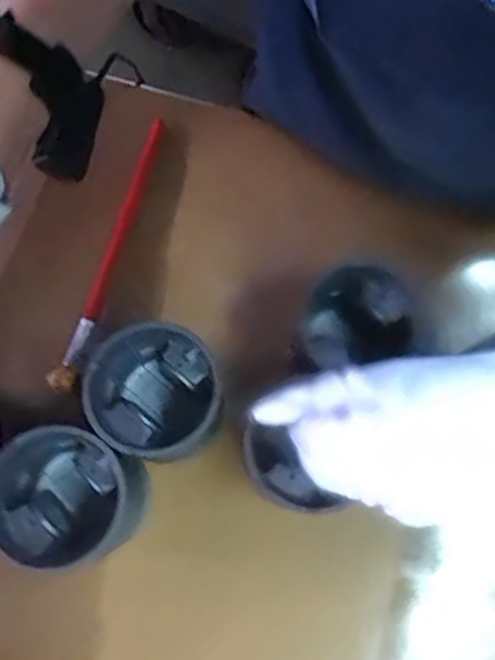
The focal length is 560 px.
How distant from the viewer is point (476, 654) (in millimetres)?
425

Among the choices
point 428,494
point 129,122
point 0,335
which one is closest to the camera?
point 428,494

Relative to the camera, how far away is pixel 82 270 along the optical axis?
0.561 metres

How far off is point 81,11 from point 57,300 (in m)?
0.266

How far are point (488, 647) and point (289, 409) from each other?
0.946ft

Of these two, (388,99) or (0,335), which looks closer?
(388,99)

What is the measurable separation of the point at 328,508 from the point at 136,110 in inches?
17.83

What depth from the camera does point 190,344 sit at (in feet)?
1.300

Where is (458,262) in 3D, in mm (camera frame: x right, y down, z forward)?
(200, -63, 525)

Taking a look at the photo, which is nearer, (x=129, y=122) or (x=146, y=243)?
(x=146, y=243)

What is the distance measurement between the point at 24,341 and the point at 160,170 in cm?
20.8

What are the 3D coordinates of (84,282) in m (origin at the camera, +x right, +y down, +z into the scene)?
(-0.163, -0.046, 0.565)

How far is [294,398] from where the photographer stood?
1.012ft

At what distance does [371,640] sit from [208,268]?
35.9cm

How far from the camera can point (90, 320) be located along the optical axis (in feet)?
1.592

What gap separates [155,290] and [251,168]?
16.1cm

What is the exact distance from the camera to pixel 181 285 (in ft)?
1.796

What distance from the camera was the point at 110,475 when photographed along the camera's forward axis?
0.373m

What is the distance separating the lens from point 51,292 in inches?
21.53

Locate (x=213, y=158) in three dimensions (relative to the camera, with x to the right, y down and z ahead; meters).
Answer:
(-0.033, -0.168, 0.555)

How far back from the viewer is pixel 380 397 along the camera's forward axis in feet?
0.927

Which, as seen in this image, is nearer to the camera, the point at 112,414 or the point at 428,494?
the point at 428,494

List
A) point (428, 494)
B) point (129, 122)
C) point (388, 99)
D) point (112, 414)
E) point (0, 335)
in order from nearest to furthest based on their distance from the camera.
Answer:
point (428, 494), point (388, 99), point (112, 414), point (0, 335), point (129, 122)
